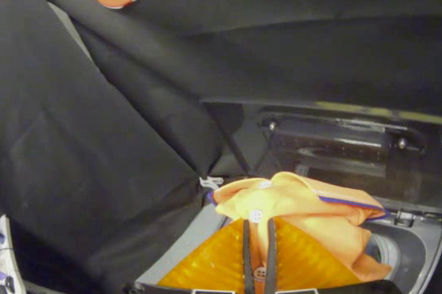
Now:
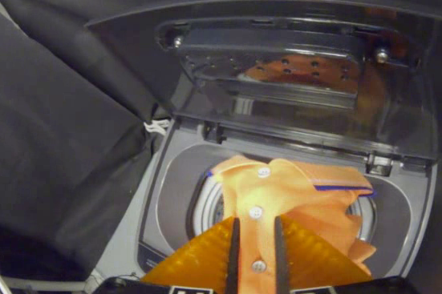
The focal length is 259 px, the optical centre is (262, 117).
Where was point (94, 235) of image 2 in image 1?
[127, 268]
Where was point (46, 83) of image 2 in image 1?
[116, 126]
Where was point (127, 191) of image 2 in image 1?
[172, 235]
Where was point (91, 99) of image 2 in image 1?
[157, 148]
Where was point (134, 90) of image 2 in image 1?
[198, 148]
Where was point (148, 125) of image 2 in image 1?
[203, 180]
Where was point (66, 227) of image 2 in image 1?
[102, 254]
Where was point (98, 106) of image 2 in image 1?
[161, 154]
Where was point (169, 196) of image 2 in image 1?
hidden
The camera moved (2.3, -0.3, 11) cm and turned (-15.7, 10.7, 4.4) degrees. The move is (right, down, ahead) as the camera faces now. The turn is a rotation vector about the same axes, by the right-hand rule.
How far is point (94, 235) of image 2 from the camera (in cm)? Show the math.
Match in image 1: (127, 268)
Lens distortion: too large to triangulate
Depth ≈ 116.4 cm
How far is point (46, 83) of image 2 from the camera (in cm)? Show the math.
Match in image 1: (116, 126)
Lens distortion: too large to triangulate
Depth ≈ 67.0 cm
